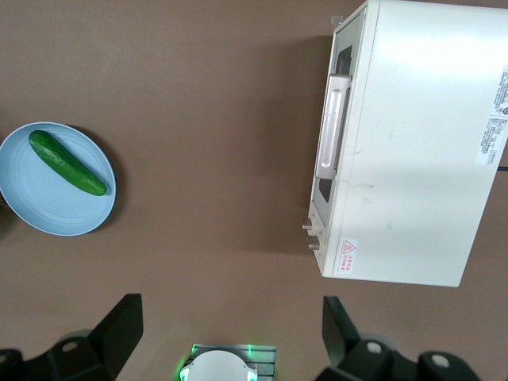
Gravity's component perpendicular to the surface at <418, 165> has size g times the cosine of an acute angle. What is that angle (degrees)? 1
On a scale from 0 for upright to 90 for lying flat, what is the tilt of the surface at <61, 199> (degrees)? 89
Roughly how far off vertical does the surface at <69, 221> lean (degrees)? 69
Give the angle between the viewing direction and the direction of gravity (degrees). 17
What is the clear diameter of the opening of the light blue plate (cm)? 20.1
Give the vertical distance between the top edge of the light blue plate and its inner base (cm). 2.1
